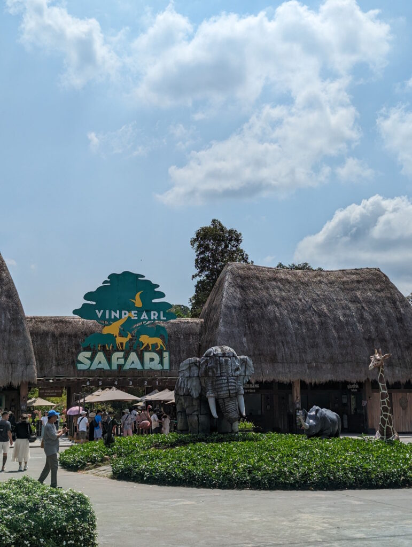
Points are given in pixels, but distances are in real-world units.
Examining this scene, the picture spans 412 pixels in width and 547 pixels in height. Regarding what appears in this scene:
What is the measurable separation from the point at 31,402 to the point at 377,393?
17763 millimetres

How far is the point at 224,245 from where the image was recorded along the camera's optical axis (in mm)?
44188

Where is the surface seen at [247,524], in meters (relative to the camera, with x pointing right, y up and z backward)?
(0.50, -3.05, -7.62)

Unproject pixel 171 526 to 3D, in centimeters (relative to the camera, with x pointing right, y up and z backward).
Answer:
(-42, -307, -764)

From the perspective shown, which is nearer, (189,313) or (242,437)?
(242,437)

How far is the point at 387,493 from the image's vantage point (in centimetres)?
1014

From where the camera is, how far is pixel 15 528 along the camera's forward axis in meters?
5.70

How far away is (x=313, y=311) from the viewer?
30.8m

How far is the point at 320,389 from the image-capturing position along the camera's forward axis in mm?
31609

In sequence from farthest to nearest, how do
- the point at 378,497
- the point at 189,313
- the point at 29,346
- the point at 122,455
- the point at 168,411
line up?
the point at 189,313, the point at 168,411, the point at 29,346, the point at 122,455, the point at 378,497

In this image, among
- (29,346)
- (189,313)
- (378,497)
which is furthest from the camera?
(189,313)

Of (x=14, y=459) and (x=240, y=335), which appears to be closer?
(x=14, y=459)

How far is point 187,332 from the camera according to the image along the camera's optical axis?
33719mm

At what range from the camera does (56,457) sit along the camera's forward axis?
409 inches

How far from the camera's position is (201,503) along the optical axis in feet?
30.7

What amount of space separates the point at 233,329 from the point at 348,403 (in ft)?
24.2

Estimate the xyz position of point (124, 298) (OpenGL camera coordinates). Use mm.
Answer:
(-3941, -1206, -30516)

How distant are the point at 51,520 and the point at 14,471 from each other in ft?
31.4

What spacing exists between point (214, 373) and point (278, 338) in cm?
1360

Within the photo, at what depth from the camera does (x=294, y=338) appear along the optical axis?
1161 inches

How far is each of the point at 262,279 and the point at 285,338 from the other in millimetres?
3730

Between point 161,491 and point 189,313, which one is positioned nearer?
point 161,491

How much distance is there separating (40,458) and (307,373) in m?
13.6
